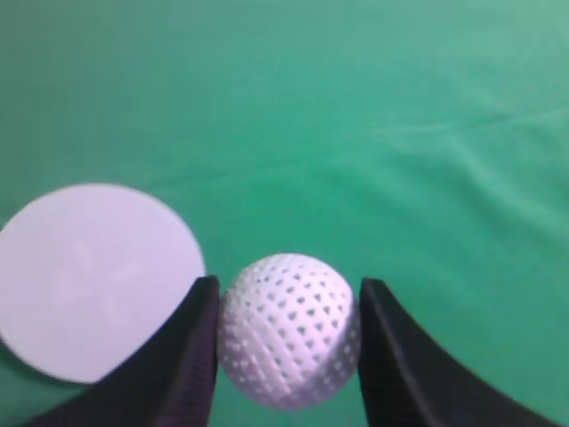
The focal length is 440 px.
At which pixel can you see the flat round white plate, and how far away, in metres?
(92, 277), 0.252 metres

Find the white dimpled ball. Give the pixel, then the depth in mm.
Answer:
[290,330], 100 mm

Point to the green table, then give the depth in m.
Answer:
[401,159], 0.262 m

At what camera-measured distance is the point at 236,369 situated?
0.340ft

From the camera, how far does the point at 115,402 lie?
6.6cm

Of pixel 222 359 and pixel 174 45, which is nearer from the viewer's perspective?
pixel 222 359

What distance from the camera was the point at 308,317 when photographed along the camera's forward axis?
102 mm

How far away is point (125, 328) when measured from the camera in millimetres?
258

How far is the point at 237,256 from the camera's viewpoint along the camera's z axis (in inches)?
10.37

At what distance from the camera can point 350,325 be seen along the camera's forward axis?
0.10 m

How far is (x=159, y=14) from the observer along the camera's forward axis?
0.25 meters

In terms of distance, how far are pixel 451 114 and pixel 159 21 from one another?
0.18m

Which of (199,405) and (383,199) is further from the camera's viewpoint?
(383,199)

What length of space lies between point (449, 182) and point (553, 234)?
0.231 feet

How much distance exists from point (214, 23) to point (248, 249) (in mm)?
133

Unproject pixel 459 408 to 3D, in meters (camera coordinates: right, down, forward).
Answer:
(0.026, 0.029, 0.066)

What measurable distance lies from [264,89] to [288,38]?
0.109ft

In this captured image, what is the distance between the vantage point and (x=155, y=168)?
25.8 cm

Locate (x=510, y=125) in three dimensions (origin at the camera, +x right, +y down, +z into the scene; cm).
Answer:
(13.4, -5.2, 26.3)

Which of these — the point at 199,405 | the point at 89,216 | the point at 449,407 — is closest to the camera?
the point at 449,407
